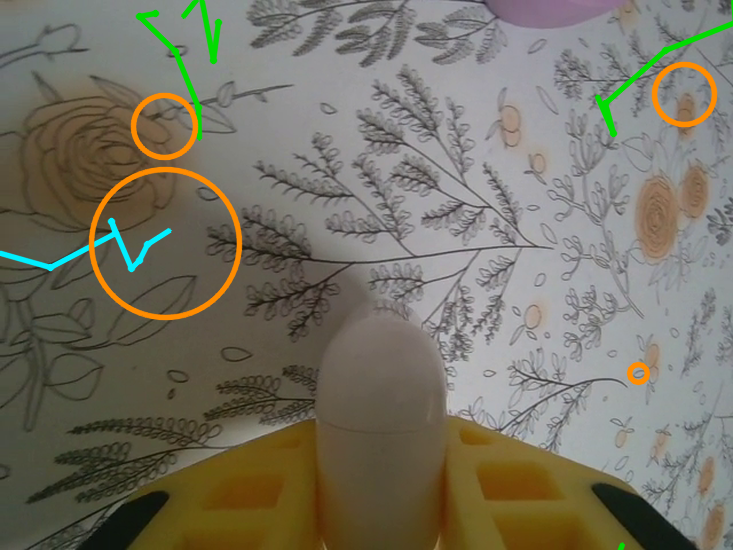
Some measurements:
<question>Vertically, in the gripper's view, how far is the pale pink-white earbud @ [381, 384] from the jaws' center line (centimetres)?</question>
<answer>2.8cm up</answer>
